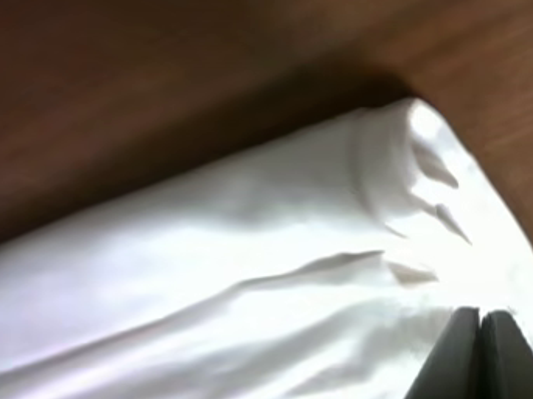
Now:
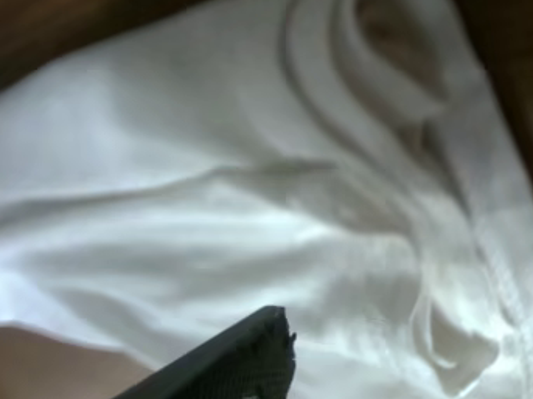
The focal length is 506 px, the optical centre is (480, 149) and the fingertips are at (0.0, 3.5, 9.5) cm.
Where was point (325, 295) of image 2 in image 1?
[362, 349]
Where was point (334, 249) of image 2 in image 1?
[363, 311]
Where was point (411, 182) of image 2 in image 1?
[441, 241]
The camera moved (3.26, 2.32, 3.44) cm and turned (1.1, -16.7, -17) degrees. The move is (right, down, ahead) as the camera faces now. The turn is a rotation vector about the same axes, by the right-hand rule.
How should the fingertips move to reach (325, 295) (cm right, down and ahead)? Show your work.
Same point in image 1: (362, 349)
Lens distortion: small
Corrected for the turn = (362, 349) rotated by (-1.1, 16.7, 17) degrees = (457, 331)
Parallax in x = 457 - 325 = 132 px
Pixels from centre = 457 - 480 = -23 px
Depth = (focal length * move right - pixels from centre * move ahead) / parallax = (506 * 3.26 - (-23) * 3.44) / 132 = (1649.56 - (-79.12)) / 132 = 1728.68 / 132 = 13.1 cm
Right of the camera = (x - centre x) * depth / focal length = (325 - 480) * 13.1 / 506 = -4.0 cm
Down from the camera = (y - centre y) * depth / focal length = (295 - 149) * 13.1 / 506 = 3.8 cm
Offset = (right, down, depth) - fingertips = (-4.0, 3.8, 13.1) - (0.0, 3.5, 9.5) = (-4.0, 0.3, 3.6) cm
Between the fingers? no
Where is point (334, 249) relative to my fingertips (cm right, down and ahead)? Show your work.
Same point in image 1: (363, 311)
Lens distortion: small
Corrected for the turn = (363, 311) rotated by (-1.1, 16.7, 17) degrees = (468, 297)
Parallax in x = 468 - 334 = 134 px
Pixels from centre = 468 - 480 = -12 px
Depth = (focal length * move right - pixels from centre * move ahead) / parallax = (506 * 3.26 - (-12) * 3.44) / 134 = (1649.56 - (-41.28)) / 134 = 1690.84 / 134 = 12.6 cm
Right of the camera = (x - centre x) * depth / focal length = (334 - 480) * 12.6 / 506 = -3.6 cm
Down from the camera = (y - centre y) * depth / focal length = (249 - 149) * 12.6 / 506 = 2.5 cm
Offset = (right, down, depth) - fingertips = (-3.6, 2.5, 12.6) - (0.0, 3.5, 9.5) = (-3.6, -1.0, 3.1) cm
Between the fingers? no
